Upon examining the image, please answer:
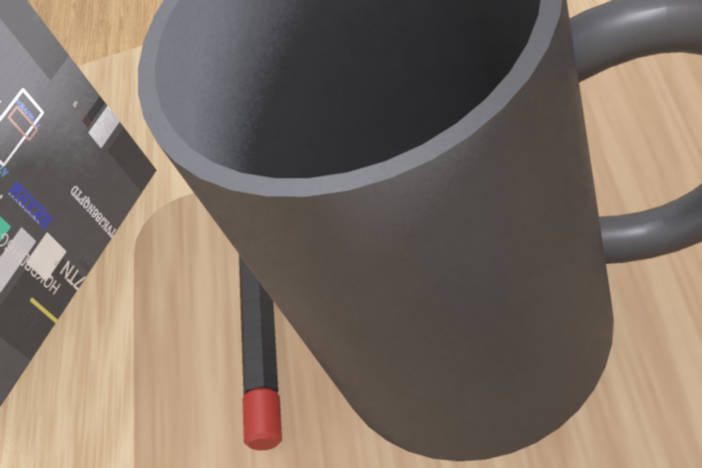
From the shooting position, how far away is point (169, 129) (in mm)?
141

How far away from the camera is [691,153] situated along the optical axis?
0.763 feet

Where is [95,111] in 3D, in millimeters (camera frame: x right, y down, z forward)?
(-68, -33, 255)

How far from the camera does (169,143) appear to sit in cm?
14.0

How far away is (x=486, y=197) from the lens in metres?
0.135

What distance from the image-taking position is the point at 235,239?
0.497 feet

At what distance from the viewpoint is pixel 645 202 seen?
229mm

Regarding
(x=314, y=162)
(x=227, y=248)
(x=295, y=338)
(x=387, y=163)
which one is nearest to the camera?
(x=387, y=163)

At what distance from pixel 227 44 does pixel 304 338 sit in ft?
0.185

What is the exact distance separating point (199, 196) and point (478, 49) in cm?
6.9

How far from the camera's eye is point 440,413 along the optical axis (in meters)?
0.186

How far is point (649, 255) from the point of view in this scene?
0.639 ft

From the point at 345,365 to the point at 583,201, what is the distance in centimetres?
5.3

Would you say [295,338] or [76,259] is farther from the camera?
[76,259]

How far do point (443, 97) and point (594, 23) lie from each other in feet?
0.196

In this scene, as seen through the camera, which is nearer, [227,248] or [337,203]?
[337,203]

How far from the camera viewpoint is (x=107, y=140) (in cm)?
26.2

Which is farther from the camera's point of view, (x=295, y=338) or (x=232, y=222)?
(x=295, y=338)

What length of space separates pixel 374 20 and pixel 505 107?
67 millimetres

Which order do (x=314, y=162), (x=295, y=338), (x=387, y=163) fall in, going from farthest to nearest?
(x=295, y=338)
(x=314, y=162)
(x=387, y=163)

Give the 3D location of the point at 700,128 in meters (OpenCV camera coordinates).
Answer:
(0.086, -0.026, 0.236)

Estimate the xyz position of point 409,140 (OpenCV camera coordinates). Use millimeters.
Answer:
(13, -21, 215)

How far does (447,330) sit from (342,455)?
6.9cm
